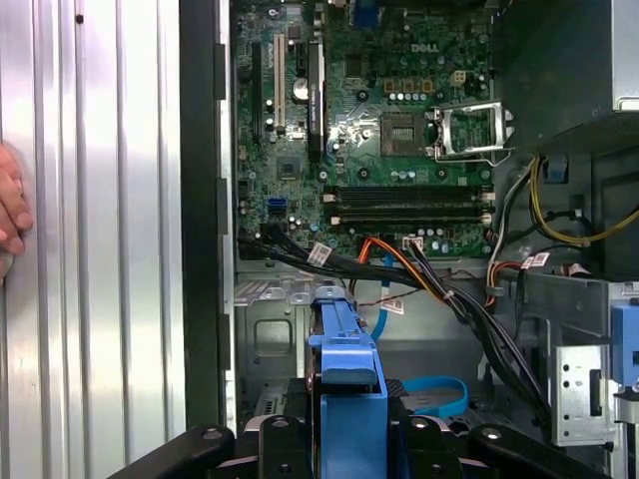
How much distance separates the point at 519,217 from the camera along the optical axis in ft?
1.284

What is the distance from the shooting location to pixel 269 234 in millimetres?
330

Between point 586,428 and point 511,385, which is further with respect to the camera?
point 511,385

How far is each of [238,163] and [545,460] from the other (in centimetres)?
33.1

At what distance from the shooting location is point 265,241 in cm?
34.6

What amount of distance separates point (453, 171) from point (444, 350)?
0.180 metres

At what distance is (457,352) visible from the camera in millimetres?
400

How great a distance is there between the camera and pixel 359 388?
130 millimetres

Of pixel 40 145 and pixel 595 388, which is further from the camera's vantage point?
pixel 40 145

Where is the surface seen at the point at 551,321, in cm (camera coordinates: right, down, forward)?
(17.6, 5.8, 29.5)

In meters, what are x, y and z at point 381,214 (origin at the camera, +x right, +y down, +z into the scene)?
(0.060, -0.029, 0.371)

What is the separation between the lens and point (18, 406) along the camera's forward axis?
38.6cm

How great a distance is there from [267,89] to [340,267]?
0.610 feet

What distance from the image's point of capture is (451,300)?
12.66 inches

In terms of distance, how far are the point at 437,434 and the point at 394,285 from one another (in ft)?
0.771

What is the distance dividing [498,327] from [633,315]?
9.3 centimetres

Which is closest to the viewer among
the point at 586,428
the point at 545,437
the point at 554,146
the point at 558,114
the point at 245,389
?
the point at 586,428

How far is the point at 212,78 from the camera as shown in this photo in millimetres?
217

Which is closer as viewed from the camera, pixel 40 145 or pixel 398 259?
pixel 398 259

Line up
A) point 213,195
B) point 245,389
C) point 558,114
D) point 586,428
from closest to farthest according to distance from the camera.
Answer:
point 213,195
point 586,428
point 558,114
point 245,389

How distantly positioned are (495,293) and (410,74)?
0.221m

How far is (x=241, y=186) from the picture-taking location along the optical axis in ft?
1.207

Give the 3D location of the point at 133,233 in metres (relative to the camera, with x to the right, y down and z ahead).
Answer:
(-0.183, -0.012, 0.391)
